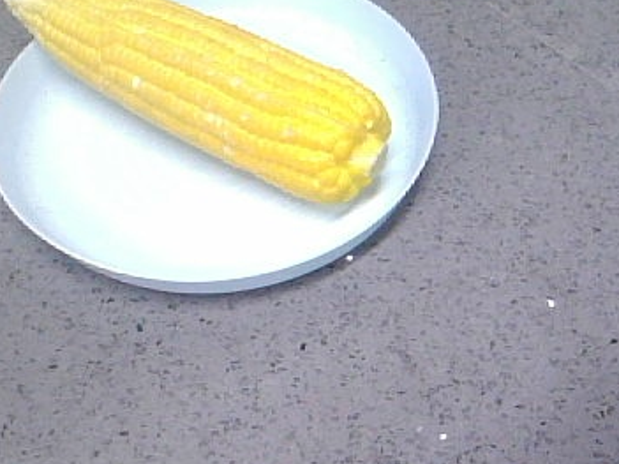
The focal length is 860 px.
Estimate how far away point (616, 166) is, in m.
0.37
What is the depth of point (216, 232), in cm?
34.5
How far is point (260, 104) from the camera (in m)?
0.32
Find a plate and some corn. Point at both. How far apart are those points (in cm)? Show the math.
Plate: pixel (149, 210), depth: about 35.1 cm
Corn: pixel (290, 119), depth: about 32.0 cm
Offset across the image: about 6.7 cm
Depth offset = 35.1 - 32.0 = 3.1 cm
Total distance = sqrt(offset across the image^2 + depth offset^2) = sqrt(6.7^2 + 3.1^2) = 7.4 cm
